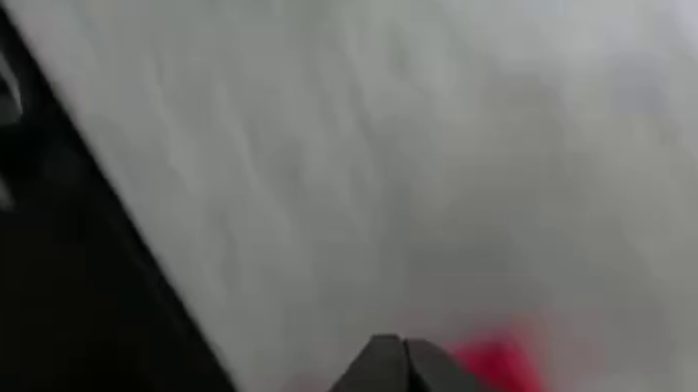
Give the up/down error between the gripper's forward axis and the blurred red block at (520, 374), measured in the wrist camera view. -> down: 1.5 cm
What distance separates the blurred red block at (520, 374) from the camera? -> ~13.6 cm
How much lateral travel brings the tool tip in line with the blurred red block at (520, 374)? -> right: 2.5 cm
